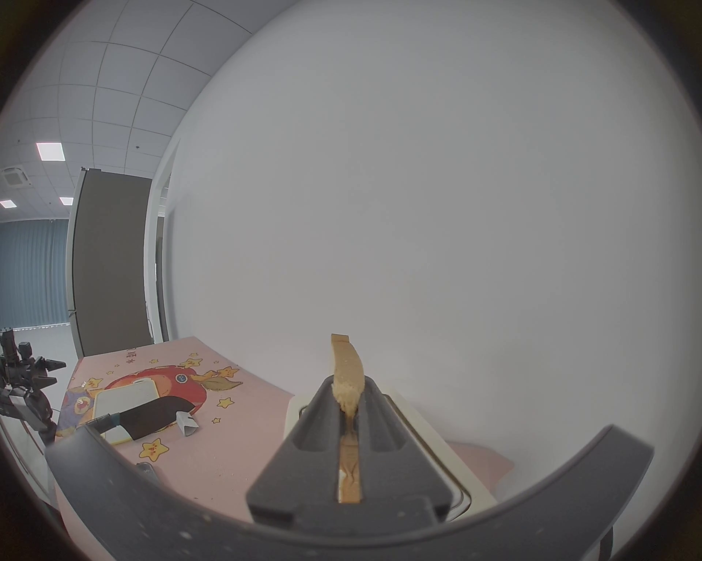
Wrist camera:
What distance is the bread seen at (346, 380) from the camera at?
0.077 metres from the camera.
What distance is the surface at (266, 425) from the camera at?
0.305 metres from the camera.
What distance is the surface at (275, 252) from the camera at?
0.422 metres from the camera.
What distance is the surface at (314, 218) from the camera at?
0.364 metres from the camera.
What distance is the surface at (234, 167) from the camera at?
0.519 metres from the camera.
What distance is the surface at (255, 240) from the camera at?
0.462 metres from the camera.
